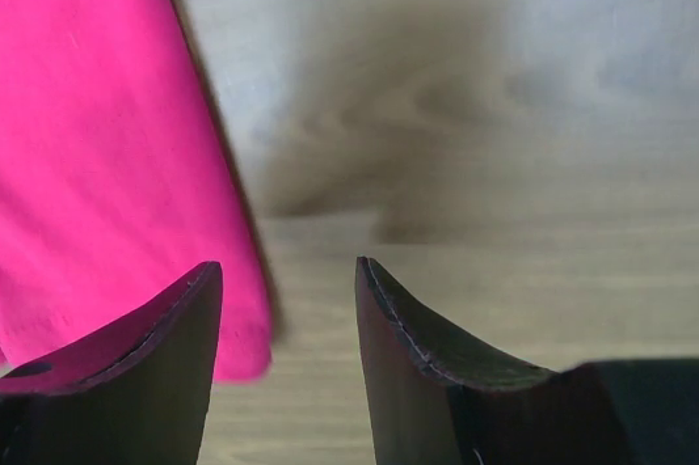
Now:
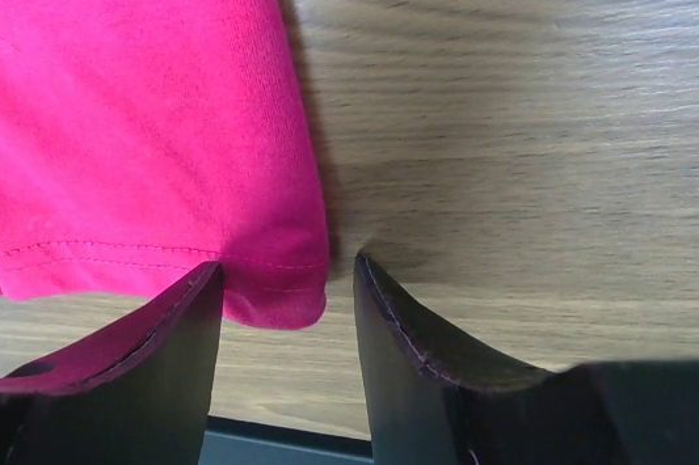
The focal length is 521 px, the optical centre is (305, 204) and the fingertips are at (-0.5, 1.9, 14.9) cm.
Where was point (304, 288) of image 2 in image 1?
[253, 346]
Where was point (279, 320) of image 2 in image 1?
[235, 373]
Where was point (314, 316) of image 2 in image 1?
[263, 370]
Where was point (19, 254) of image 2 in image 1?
[23, 330]
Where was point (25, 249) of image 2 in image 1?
[29, 326]
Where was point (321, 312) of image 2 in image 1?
[269, 367]
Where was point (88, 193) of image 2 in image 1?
[83, 277]
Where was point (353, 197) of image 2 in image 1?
[286, 280]
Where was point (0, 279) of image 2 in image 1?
[7, 351]
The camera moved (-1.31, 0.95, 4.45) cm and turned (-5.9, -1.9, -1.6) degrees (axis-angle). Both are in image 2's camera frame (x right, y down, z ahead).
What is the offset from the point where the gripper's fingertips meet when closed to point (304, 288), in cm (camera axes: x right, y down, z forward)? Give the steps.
In image 1: (253, 346)
Lens distortion: small
With the camera's turn undone = (253, 346) rotated by (5.9, 1.9, 1.6) degrees = (268, 288)
Shift in x = 268 - 304 = -36 px
Pixels from centre = 268 - 305 = -37 px
Depth = (focal length · move right - pixels from centre · move ahead) / shift = (521 · (-1.31) - (-37) · 4.45) / (-36) = (-682.51 - (-164.65)) / (-36) = -517.86 / (-36) = 14.4 cm
Right of the camera = (x - centre x) · depth / focal length = (304 - 305) · 14.4 / 521 = 0.0 cm
Down from the camera = (y - centre y) · depth / focal length = (288 - 204) · 14.4 / 521 = 2.3 cm
From the fingertips = (right, down, depth) - fingertips = (0.0, 2.3, 14.4) - (-0.5, 1.9, 14.9) = (0.5, 0.4, -0.5) cm
Between the fingers? yes
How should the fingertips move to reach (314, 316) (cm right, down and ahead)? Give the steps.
In image 1: (263, 370)
Lens distortion: small
With the camera's turn undone = (263, 370) rotated by (5.9, 1.9, 1.6) degrees = (277, 311)
Shift in x = 277 - 314 = -37 px
Pixels from centre = 277 - 305 = -28 px
Depth = (focal length · move right - pixels from centre · move ahead) / shift = (521 · (-1.31) - (-28) · 4.45) / (-37) = (-682.51 - (-124.6)) / (-37) = -557.91 / (-37) = 15.1 cm
Right of the camera = (x - centre x) · depth / focal length = (314 - 305) · 15.1 / 521 = 0.3 cm
Down from the camera = (y - centre y) · depth / focal length = (316 - 204) · 15.1 / 521 = 3.2 cm
From the fingertips = (right, down, depth) - fingertips = (0.3, 3.2, 15.1) - (-0.5, 1.9, 14.9) = (0.8, 1.3, 0.2) cm
Between the fingers? maybe
